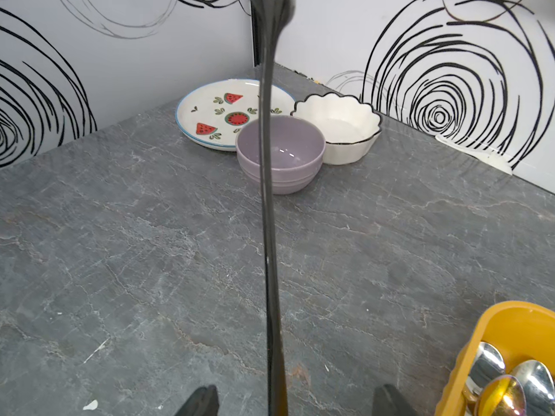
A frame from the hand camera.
Q: Estimate how far the spoon located at column 501, row 403 sits to the left or right of the gripper tips. Measure in meters. Answer in JSON. Use signs: + is right.
A: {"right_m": 0.163}
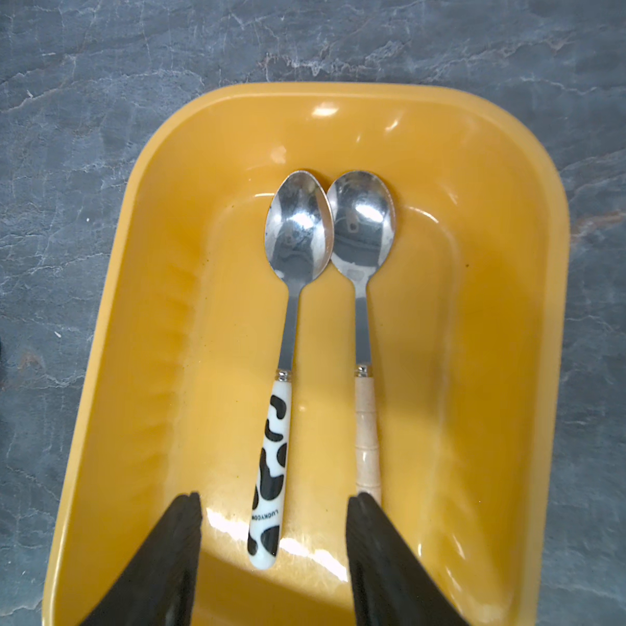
Q: Estimate how far the spoon located at column 298, row 223 sits to the left or right of the gripper tips. Measure in meters. Answer in JSON. Count right as positive.
A: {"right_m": 0.011}
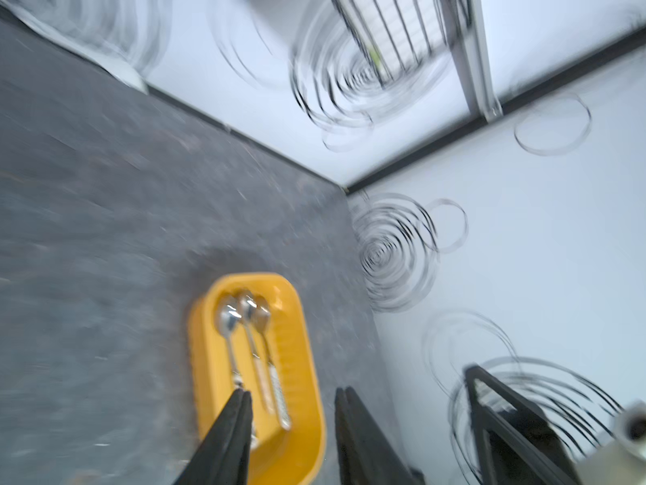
Q: Estimate how far the spoon located at column 261, row 317 sits to the left or right of the gripper tips. Measure in meters. Answer in JSON. Count right as positive.
A: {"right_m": -0.048}
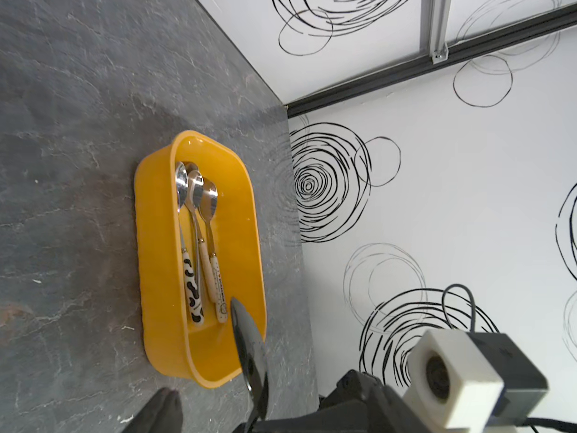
Q: Estimate how far the spoon located at column 209, row 189 sits to the left or right of the gripper tips. Measure in meters. Answer in JSON. Use signs: + is right.
A: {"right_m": -0.086}
